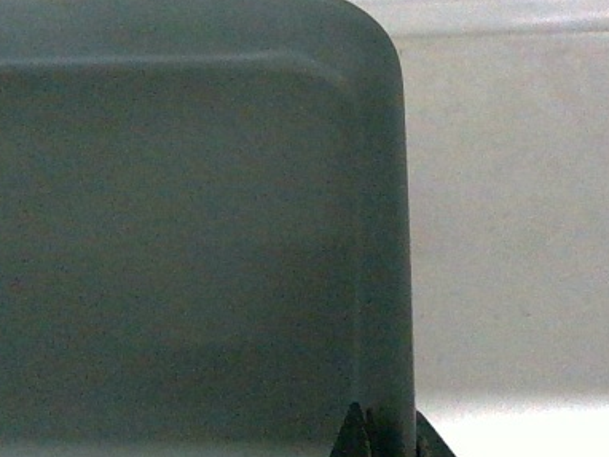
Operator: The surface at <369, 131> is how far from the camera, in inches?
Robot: 6 in from the camera.
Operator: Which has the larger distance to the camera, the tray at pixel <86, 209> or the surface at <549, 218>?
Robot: The surface at <549, 218> sits farther back.
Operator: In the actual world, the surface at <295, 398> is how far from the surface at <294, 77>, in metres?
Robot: It's about 0.08 m.
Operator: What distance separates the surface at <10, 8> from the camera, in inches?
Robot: The surface at <10, 8> sits about 6 in away.
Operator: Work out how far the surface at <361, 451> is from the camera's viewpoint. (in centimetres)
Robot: 8 cm from the camera.
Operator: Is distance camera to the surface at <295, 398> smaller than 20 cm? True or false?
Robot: True
